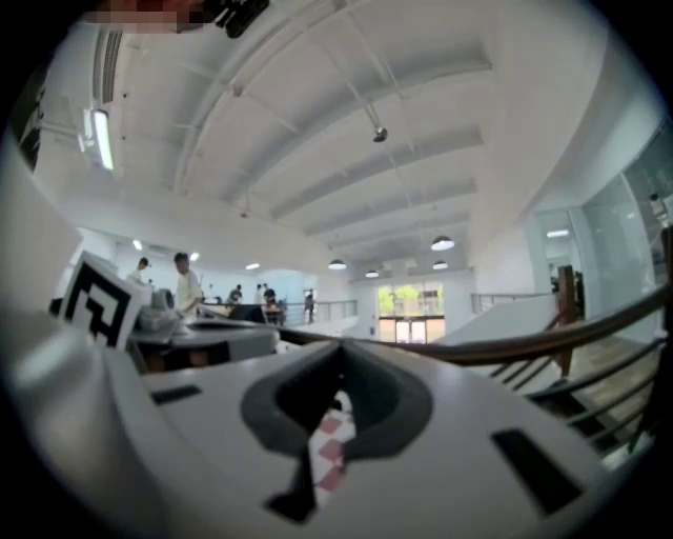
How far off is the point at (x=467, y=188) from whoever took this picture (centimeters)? 307.2 cm
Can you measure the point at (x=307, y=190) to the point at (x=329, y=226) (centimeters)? 168.0 cm
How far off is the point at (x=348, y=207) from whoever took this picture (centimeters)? 436.3 cm
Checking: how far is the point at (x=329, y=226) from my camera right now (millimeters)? 5171 mm
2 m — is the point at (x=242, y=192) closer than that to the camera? No
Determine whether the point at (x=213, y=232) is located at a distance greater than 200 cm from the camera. Yes
